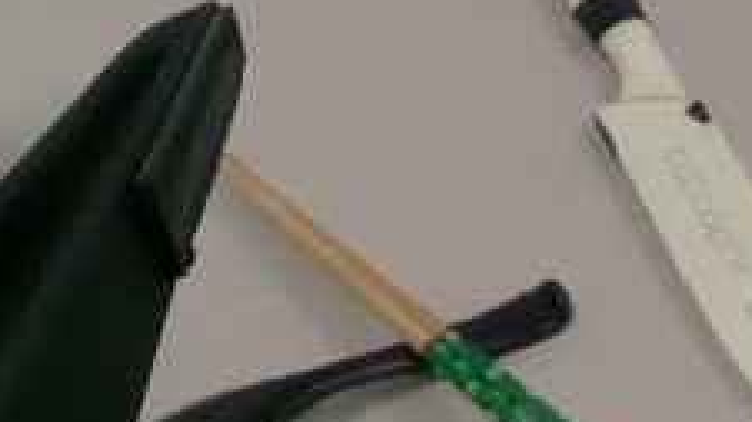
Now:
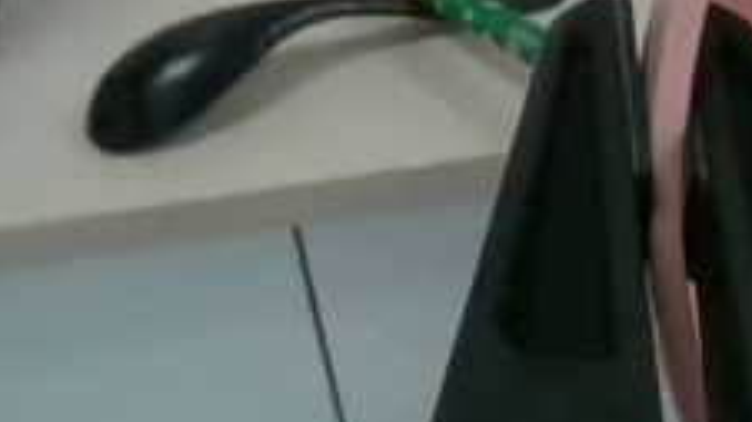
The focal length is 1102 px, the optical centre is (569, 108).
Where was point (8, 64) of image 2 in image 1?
out of view
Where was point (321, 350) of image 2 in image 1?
out of view
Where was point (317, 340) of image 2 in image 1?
out of view
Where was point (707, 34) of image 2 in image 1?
on the gripper
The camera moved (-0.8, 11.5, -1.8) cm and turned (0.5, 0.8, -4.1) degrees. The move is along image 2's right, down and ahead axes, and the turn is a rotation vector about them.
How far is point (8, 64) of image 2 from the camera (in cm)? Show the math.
In image 1: out of view, so can't triangulate
Depth by eye ≈ 37.3 cm
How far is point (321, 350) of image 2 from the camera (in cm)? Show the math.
In image 1: out of view, so can't triangulate
Depth by eye ≈ 39.1 cm
